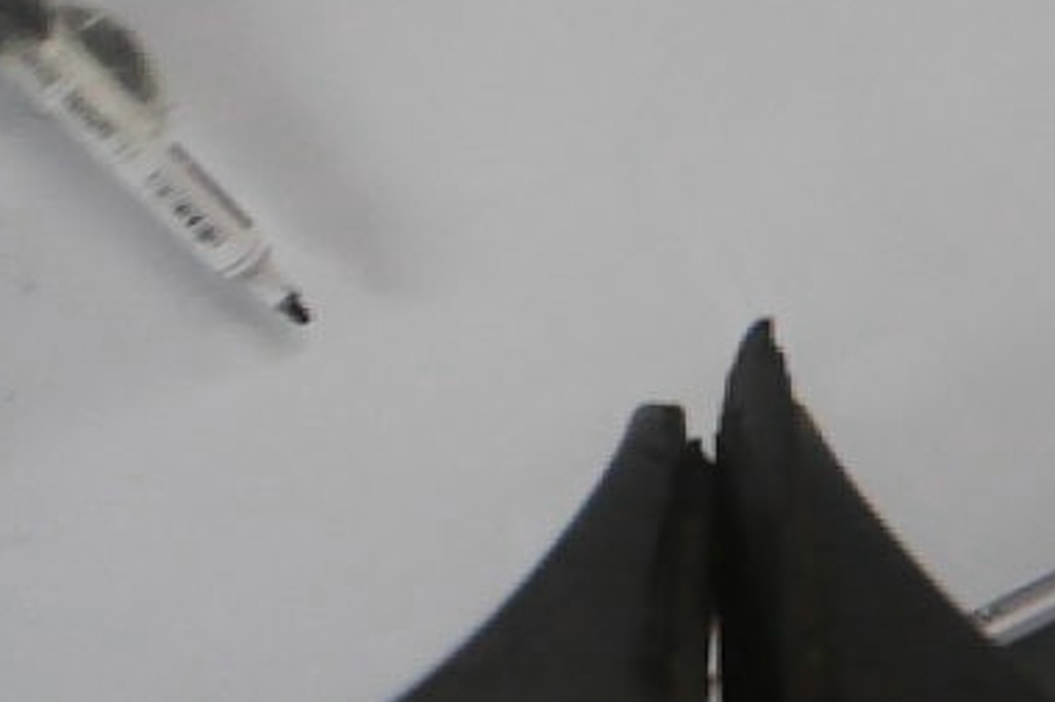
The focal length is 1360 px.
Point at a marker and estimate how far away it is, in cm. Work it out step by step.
Location: (68, 56)
Endpoints: (67, 129), (140, 50)
Span in pixels = √((140 − 67)² + (129 − 50)²) = 108 px
Physical span ≈ 2.6 cm
Depth = focal length × physical span ÷ span in pixels = 1360 × 2.6 ÷ 108 = 32.7 cm
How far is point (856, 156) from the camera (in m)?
0.420
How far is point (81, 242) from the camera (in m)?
0.344
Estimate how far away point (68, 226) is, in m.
0.342
